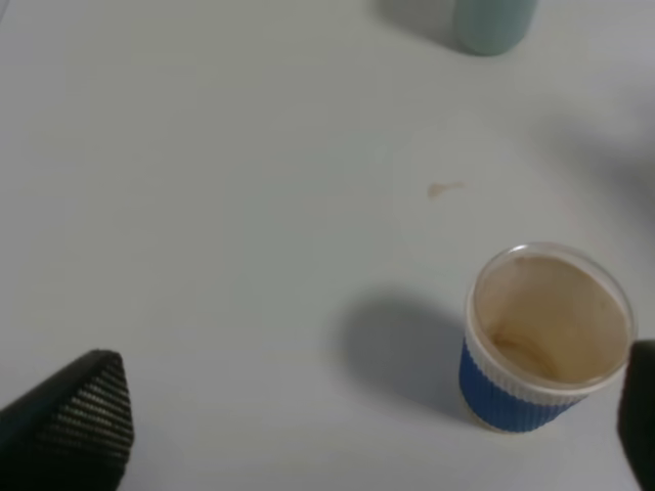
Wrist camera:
**Question:** Looking at this photo, is the blue-sleeved cup @ [542, 343] or point [56, 226] farther from where the picture was taken?
1) point [56, 226]
2) the blue-sleeved cup @ [542, 343]
**Answer:** 1) point [56, 226]

**Question:** How far does point [600, 250] lie from the point of view of this shot?
1) 115.4 cm
2) 39.2 cm
3) 198.0 cm
4) 67.3 cm
**Answer:** 2) 39.2 cm

**Question:** How far is it from the blue-sleeved cup @ [542, 343] over to point [280, 341]?
1) 48.1 cm
2) 7.9 cm
3) 26.3 cm
4) 14.4 cm
**Answer:** 4) 14.4 cm

**Question:** Estimate the real-world distance between point [600, 250] and point [56, 226].
1) 35.0 cm
2) 4.2 cm
3) 17.3 cm
4) 8.5 cm
**Answer:** 1) 35.0 cm

**Question:** point [433, 221] further than 50 cm from cam
1) No
2) Yes
**Answer:** 1) No

**Question:** Tell me how far into the scene point [582, 360] sits, measured from the camera.
1) 21.0 cm
2) 14.6 cm
3) 10.1 cm
4) 30.2 cm
**Answer:** 4) 30.2 cm

**Question:** Does point [328, 306] fall at a range of less than 16 cm from the camera?
1) No
2) Yes
**Answer:** 1) No

